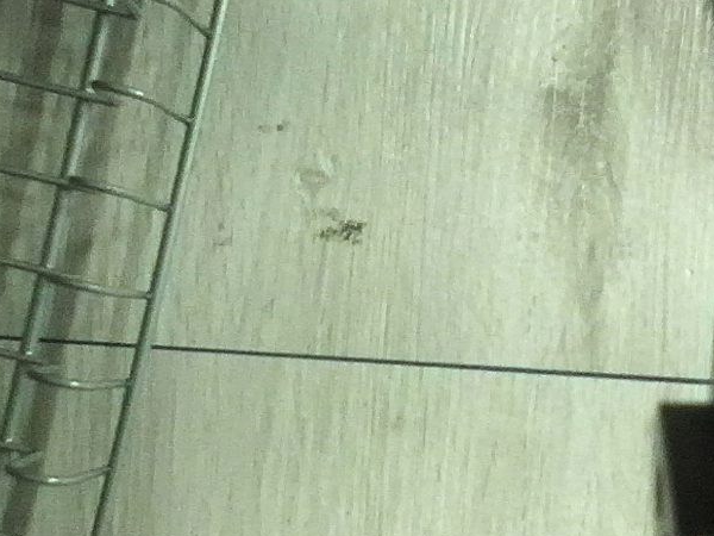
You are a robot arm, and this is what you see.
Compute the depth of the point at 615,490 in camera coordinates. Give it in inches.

15.7 in.

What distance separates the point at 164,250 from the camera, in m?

0.410 m.

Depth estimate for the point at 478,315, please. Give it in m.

0.404 m.

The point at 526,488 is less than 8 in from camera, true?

No.

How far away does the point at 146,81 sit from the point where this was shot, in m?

0.415 m.

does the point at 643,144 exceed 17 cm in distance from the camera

Yes.

